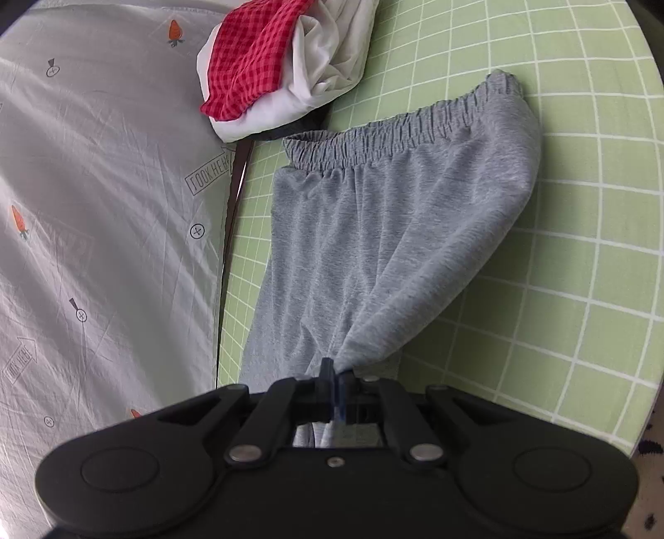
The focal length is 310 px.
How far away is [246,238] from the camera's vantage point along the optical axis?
562mm

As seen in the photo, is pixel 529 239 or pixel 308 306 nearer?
pixel 529 239

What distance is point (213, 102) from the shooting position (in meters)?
0.380

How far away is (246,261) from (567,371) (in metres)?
0.517

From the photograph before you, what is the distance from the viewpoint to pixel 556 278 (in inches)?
6.48

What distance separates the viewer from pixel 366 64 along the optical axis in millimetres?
346

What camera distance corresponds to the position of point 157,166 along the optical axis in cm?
45.4

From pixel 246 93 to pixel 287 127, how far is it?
8.9 centimetres

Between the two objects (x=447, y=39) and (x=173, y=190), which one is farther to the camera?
(x=173, y=190)

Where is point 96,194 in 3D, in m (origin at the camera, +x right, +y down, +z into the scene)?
(-0.434, -0.167, 0.409)

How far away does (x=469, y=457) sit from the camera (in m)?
0.052

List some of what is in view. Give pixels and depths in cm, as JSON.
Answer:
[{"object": "elastic waistband", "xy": [399, 129], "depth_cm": 25.7}]

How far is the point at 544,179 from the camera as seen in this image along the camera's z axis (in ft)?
0.574

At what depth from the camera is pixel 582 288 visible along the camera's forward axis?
149mm

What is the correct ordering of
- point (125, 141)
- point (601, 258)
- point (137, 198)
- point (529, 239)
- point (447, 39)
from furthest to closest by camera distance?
point (137, 198) > point (125, 141) > point (447, 39) > point (529, 239) > point (601, 258)

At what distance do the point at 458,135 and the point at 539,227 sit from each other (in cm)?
9.4

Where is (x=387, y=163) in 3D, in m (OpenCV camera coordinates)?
(0.045, -0.116, 0.270)

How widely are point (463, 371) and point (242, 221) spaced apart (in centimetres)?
50.4
